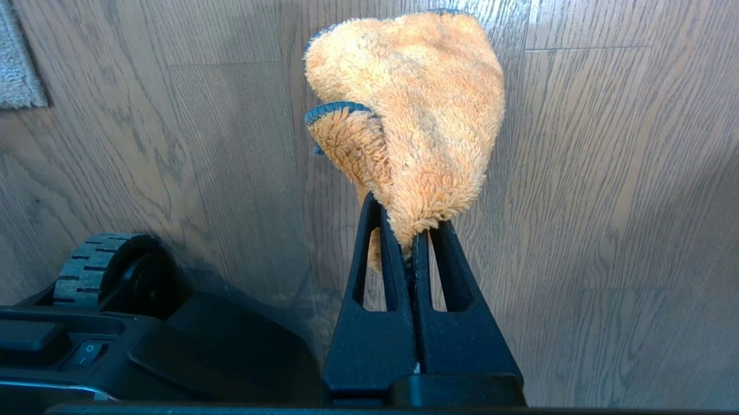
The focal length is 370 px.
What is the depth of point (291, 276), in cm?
52.8
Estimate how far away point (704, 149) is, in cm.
42.0
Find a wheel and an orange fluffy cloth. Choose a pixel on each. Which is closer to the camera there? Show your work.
Wheel: pixel (93, 272), depth ≈ 40.3 cm
Orange fluffy cloth: pixel (404, 72), depth ≈ 16.6 cm
Depths: 16.6 < 40.3
Closer to the camera: orange fluffy cloth
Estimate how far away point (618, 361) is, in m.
0.575
